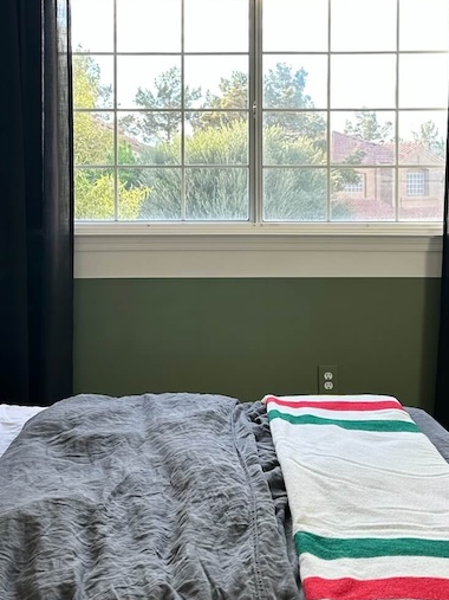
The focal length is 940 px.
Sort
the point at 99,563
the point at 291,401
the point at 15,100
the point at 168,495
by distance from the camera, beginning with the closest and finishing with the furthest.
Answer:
the point at 99,563, the point at 168,495, the point at 291,401, the point at 15,100

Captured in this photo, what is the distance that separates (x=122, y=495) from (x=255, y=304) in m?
2.08

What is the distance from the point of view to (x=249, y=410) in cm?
292

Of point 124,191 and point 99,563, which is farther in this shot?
point 124,191

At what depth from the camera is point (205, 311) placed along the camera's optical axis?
422 centimetres

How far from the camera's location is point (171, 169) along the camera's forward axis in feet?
13.9

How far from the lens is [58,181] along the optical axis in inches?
158

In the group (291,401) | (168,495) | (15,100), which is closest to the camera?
(168,495)

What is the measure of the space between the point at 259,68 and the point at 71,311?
4.49 ft

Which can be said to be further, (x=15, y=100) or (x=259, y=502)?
(x=15, y=100)

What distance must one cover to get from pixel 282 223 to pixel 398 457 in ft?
6.52

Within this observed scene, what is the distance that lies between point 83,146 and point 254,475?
2.32m

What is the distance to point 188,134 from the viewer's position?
13.8ft

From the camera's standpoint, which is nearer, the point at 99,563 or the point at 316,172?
the point at 99,563

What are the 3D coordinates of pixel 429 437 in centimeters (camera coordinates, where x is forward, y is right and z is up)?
(267, 56, -37)

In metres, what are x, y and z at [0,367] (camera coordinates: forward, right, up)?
(4.05, -0.95, -0.28)

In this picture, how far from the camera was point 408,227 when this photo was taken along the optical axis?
13.8 feet

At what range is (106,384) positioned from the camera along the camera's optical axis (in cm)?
424

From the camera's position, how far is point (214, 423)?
2.75m

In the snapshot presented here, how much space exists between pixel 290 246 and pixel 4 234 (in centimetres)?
125

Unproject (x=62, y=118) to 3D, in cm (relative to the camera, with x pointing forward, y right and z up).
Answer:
(398, -70, 78)

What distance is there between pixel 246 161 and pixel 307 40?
2.02 feet

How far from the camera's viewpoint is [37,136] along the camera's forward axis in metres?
3.97
